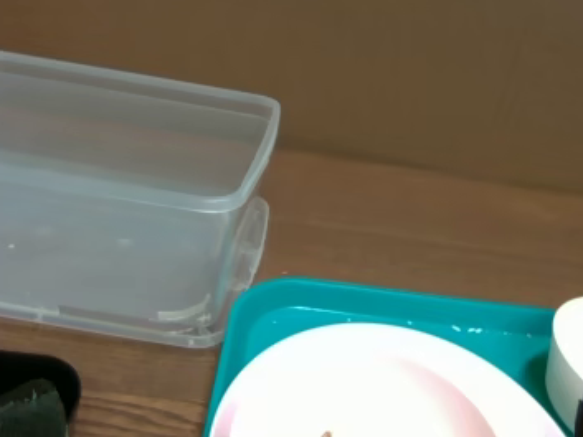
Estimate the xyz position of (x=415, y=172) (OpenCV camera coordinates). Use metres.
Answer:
(0.142, -0.053, 0.607)

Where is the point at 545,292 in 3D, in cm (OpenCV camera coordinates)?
(21.2, 6.2, 43.3)

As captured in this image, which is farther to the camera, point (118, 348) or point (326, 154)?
point (326, 154)

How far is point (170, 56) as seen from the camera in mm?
586

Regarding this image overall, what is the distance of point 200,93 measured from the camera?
42.7 cm

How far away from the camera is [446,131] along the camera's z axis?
598 millimetres

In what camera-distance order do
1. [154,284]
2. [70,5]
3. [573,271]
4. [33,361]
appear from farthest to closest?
[70,5] → [573,271] → [154,284] → [33,361]

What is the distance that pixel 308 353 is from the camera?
1.038 feet

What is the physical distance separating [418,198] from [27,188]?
0.379 m

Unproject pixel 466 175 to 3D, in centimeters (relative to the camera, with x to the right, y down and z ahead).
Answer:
(20.5, -5.0, 61.7)

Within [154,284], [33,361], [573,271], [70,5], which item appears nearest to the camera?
[33,361]

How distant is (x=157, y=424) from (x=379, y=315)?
166 mm

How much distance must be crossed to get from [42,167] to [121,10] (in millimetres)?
195

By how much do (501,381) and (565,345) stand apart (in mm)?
53

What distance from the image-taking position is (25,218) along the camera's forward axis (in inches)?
11.69

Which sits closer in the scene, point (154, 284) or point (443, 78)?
point (154, 284)

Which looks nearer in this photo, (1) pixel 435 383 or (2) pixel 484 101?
(1) pixel 435 383

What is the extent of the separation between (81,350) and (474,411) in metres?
0.224

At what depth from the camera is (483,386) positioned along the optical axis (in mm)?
312

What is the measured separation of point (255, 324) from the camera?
0.353 metres

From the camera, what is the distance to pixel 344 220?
0.495 meters

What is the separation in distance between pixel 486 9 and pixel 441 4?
4.5cm

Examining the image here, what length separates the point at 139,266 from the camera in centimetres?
30.9
